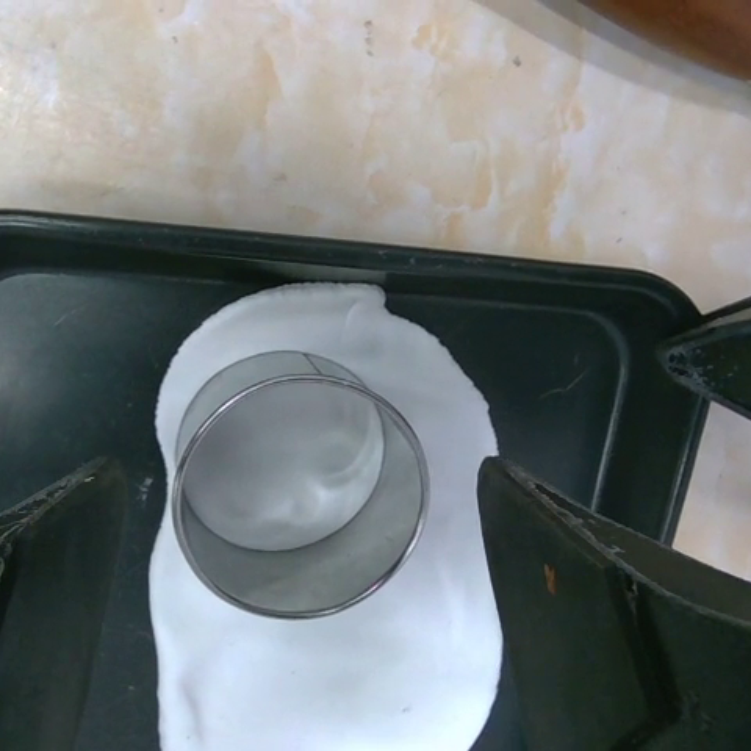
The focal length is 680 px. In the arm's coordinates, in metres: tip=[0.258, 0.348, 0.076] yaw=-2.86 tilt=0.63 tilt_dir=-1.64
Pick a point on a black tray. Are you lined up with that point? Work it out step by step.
Black tray: at (14, 312)
Spot straight below the gripper: (261, 403)
Gap right in the image: about -0.066 m
Gap up in the image: about 0.027 m
Image right, in the arm's axes = (cos(yaw), sin(yaw)) = (cos(-2.86), sin(-2.86)) = (-0.961, -0.278)
Image up, in the arm's axes = (-sin(yaw), cos(yaw)) = (0.278, -0.961)
Move = gap right * image right + gap up * image up = -0.066 * (-0.961, -0.278) + 0.027 * (0.278, -0.961) = (0.071, -0.008) m
Goal = tip + move = (0.258, 0.348) + (0.071, -0.008) = (0.329, 0.340) m
Length of the move = sqrt(0.071^2 + (-0.008)^2) = 0.071 m
Lined up (within 0.02 m)? 0.071 >= 0.02, so no
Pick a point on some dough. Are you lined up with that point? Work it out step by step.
Dough: at (343, 673)
Spot straight below the gripper: (261, 403)
Gap right in the image: about 0.026 m
Gap up in the image: about -0.096 m
Image right, in the arm's axes = (cos(yaw), sin(yaw)) = (cos(-2.86), sin(-2.86)) = (-0.961, -0.278)
Image up, in the arm's axes = (-sin(yaw), cos(yaw)) = (0.278, -0.961)
Move = gap right * image right + gap up * image up = 0.026 * (-0.961, -0.278) + (-0.096) * (0.278, -0.961) = (-0.052, 0.085) m
Goal = tip + move = (0.258, 0.348) + (-0.052, 0.085) = (0.206, 0.433) m
Length of the move = sqrt((-0.052)^2 + 0.085^2) = 0.100 m
Lined up (within 0.02 m)? 0.100 >= 0.02, so no
